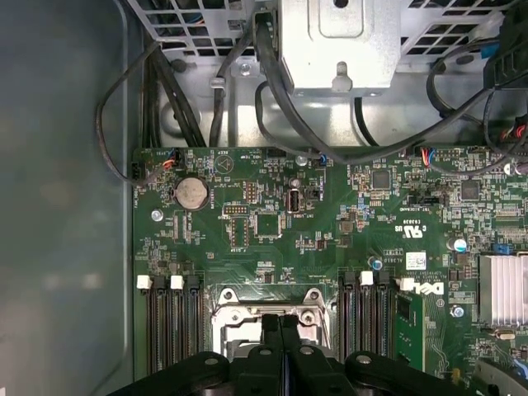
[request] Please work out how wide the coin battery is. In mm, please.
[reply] 22 mm
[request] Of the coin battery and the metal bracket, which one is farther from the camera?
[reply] the coin battery
